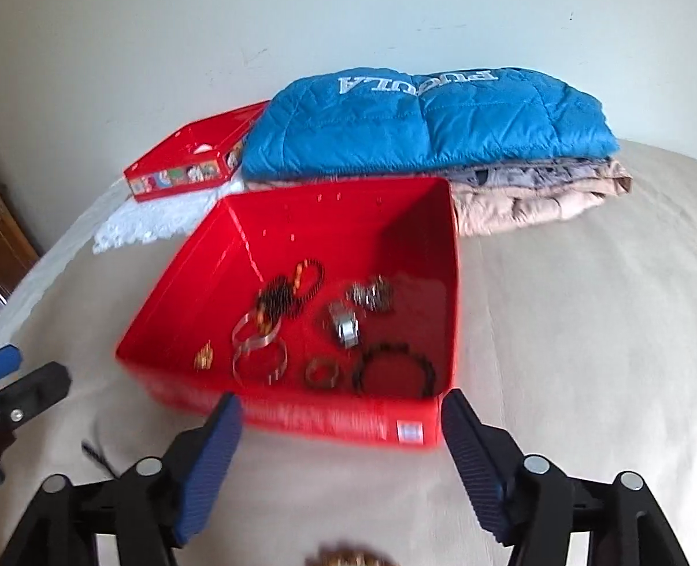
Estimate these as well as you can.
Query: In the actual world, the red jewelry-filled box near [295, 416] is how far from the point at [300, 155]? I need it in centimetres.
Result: The distance separating the red jewelry-filled box near [295, 416] and the point at [300, 155] is roughly 31 centimetres.
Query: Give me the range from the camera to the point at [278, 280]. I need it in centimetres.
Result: The point at [278, 280] sits 35 centimetres from the camera.
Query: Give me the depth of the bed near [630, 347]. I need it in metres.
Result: The bed near [630, 347] sits 0.22 metres from the camera.
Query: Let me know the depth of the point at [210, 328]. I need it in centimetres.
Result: From where the picture was taken, the point at [210, 328] is about 33 centimetres away.
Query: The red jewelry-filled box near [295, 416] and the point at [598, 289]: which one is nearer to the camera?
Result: Comparing the red jewelry-filled box near [295, 416] and the point at [598, 289], the smaller distance from the camera belongs to the red jewelry-filled box near [295, 416].
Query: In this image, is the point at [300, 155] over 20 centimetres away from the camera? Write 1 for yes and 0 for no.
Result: 1
